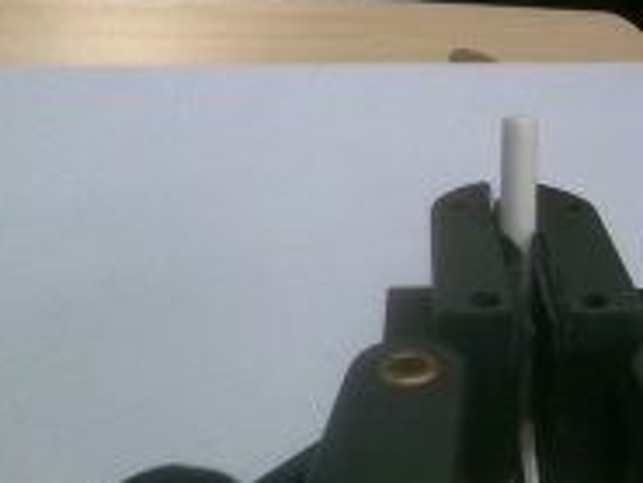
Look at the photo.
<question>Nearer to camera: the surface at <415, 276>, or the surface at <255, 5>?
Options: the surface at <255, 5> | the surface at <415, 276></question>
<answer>the surface at <415, 276></answer>
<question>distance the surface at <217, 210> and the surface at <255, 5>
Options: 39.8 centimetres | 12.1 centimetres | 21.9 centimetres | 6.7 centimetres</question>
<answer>21.9 centimetres</answer>
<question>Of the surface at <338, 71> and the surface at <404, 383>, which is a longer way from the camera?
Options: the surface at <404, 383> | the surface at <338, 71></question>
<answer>the surface at <338, 71></answer>
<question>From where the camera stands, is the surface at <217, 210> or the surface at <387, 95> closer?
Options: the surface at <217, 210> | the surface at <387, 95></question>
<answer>the surface at <217, 210></answer>
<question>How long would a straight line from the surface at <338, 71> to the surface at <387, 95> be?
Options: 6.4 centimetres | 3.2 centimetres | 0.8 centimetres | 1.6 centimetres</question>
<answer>3.2 centimetres</answer>
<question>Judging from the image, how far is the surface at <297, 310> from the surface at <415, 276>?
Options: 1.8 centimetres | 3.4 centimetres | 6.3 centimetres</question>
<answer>6.3 centimetres</answer>
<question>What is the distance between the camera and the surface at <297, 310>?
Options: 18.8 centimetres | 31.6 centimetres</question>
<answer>31.6 centimetres</answer>
